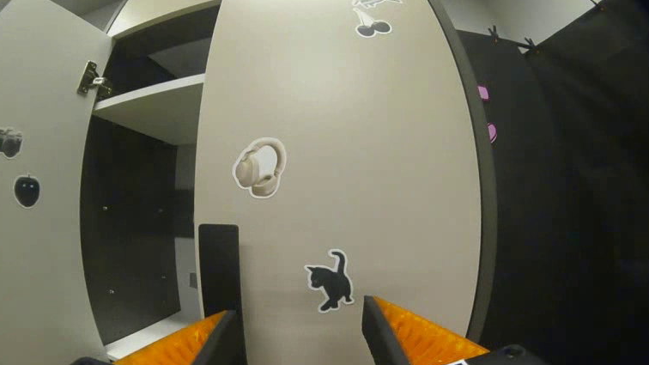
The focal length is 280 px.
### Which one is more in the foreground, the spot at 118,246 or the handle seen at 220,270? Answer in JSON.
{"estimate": "handle seen at 220,270"}

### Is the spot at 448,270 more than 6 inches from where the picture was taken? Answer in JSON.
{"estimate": true}

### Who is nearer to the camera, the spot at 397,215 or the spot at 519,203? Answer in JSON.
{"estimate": "spot at 397,215"}

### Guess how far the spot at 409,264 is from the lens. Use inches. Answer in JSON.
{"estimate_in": 8.3}

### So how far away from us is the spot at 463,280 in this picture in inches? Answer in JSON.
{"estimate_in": 8.1}

